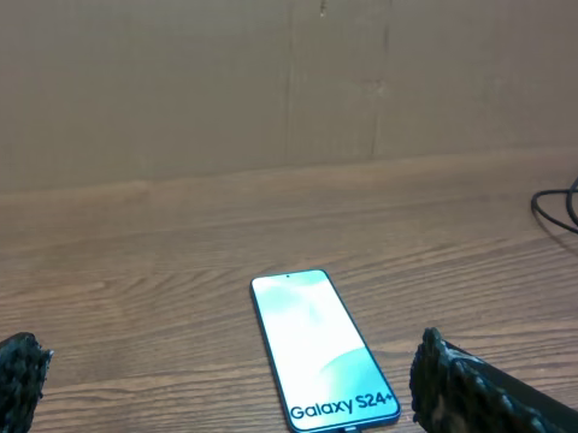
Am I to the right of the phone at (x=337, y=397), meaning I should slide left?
No
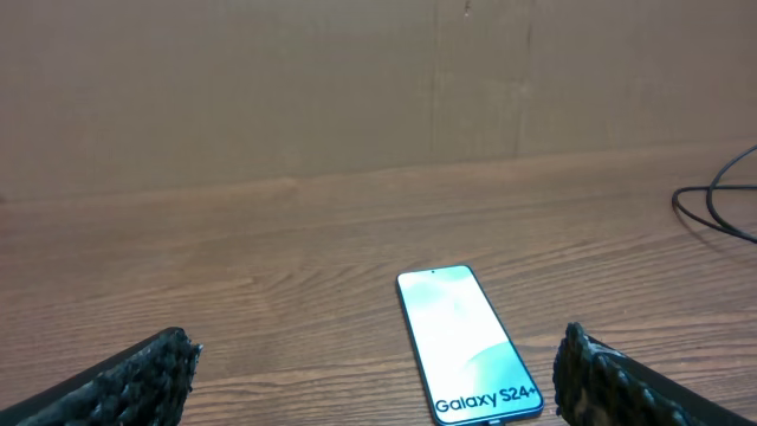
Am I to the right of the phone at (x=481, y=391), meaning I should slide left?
No
